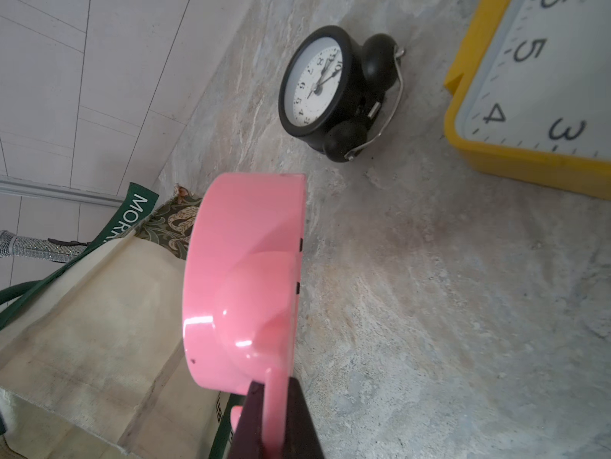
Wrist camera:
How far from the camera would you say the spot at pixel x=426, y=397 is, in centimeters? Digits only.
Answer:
18.5
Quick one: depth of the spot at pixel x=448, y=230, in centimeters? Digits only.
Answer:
18.8
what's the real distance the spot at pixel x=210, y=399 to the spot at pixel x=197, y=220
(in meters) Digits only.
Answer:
0.186
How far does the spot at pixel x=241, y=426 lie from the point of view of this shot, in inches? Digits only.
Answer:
2.7
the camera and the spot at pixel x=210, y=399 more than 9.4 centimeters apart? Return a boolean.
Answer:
true
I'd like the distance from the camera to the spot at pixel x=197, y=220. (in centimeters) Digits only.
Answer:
10.4
